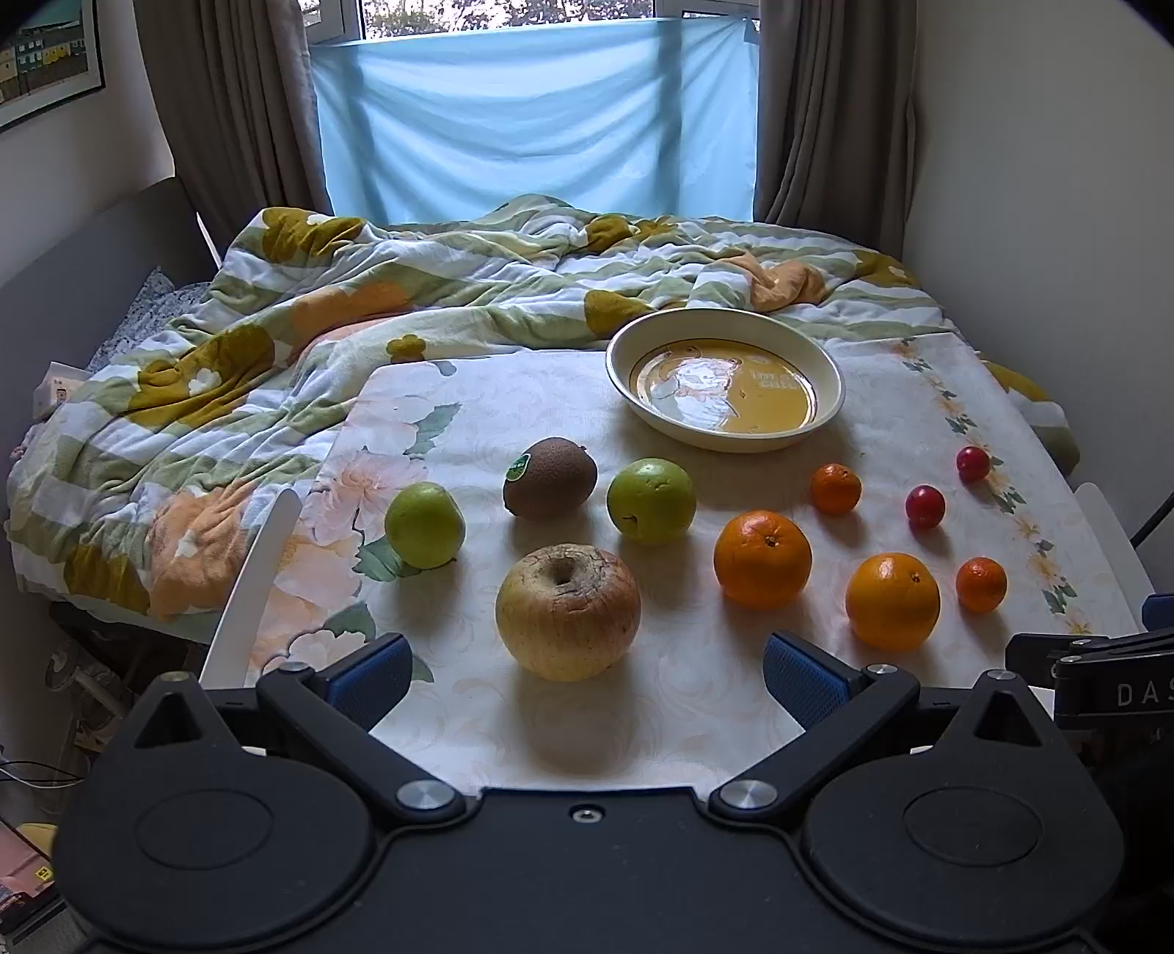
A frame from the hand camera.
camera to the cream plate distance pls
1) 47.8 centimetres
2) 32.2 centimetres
1) 47.8 centimetres
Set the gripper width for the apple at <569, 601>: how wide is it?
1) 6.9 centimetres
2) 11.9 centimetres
1) 6.9 centimetres
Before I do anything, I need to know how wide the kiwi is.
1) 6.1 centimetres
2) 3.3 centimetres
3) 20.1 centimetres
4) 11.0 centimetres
1) 6.1 centimetres
